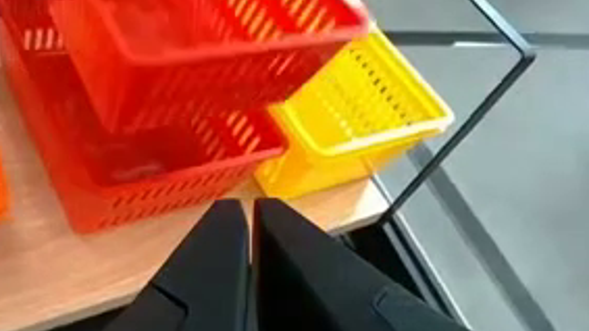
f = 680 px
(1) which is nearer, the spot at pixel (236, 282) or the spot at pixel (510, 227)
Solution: Between the spot at pixel (236, 282) and the spot at pixel (510, 227), the lens is nearest to the spot at pixel (236, 282).
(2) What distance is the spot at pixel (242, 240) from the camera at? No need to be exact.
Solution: From where the picture was taken, the spot at pixel (242, 240) is about 0.1 m away.
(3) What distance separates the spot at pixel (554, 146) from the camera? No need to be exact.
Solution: The estimated depth of the spot at pixel (554, 146) from the camera is 2.4 m.
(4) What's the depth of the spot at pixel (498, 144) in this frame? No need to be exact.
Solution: The distance from the camera to the spot at pixel (498, 144) is 2.3 m.
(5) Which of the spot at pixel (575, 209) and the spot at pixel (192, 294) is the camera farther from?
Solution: Seen from the camera, of the spot at pixel (575, 209) and the spot at pixel (192, 294) the further one is the spot at pixel (575, 209).
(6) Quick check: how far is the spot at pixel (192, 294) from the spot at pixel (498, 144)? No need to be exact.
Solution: From the spot at pixel (192, 294) to the spot at pixel (498, 144) it is 2.3 m.
